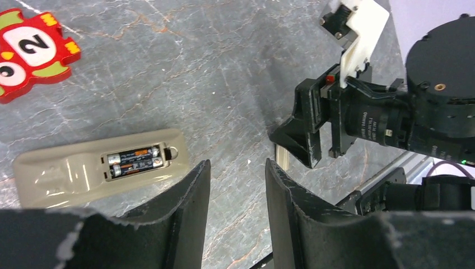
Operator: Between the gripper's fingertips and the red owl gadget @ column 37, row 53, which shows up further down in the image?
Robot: the gripper's fingertips
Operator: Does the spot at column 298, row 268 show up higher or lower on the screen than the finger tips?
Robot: lower
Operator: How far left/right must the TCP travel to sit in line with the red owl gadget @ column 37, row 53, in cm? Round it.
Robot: 15 cm to the left
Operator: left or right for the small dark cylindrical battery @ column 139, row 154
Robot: left
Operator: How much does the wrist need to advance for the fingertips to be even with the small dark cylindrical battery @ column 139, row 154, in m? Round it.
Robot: 0.05 m
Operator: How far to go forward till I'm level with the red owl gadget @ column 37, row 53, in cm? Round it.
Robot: 9 cm
